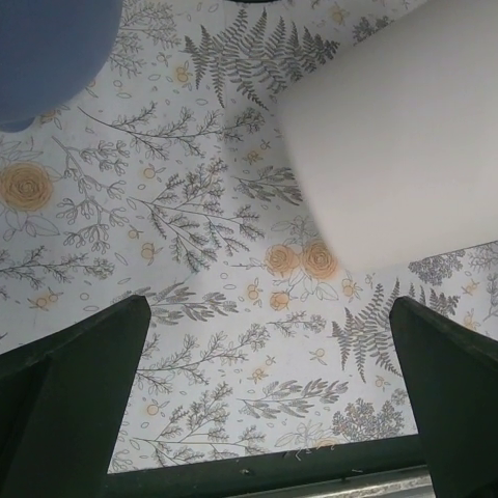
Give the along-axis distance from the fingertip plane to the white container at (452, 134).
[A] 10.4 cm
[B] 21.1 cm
[A] 10.4 cm

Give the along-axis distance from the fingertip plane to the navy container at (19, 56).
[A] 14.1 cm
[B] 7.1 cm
[A] 14.1 cm

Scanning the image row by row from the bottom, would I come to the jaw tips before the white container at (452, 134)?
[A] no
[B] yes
[B] yes

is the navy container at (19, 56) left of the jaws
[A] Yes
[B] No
[A] Yes

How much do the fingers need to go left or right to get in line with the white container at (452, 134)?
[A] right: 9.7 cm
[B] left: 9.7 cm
[A] right: 9.7 cm

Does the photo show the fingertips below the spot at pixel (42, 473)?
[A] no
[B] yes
[A] no

